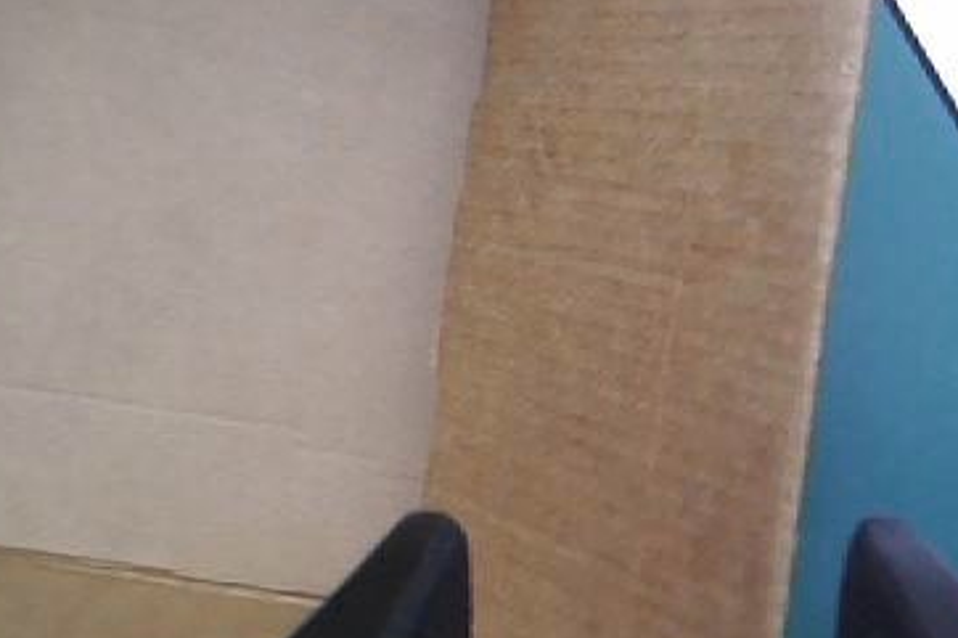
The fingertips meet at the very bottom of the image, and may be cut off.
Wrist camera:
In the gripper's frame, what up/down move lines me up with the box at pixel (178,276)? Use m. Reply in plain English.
In the tool frame, the vertical correction needed to align with the box at pixel (178,276) is 0.036 m down.
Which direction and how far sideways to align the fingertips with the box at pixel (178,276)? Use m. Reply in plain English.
The lateral shift required before the jaws line up with the box at pixel (178,276) is 0.108 m to the left.
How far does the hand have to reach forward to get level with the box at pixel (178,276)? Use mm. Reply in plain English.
Along the tool axis, the box at pixel (178,276) sits beyond the tool tip by 181 mm.
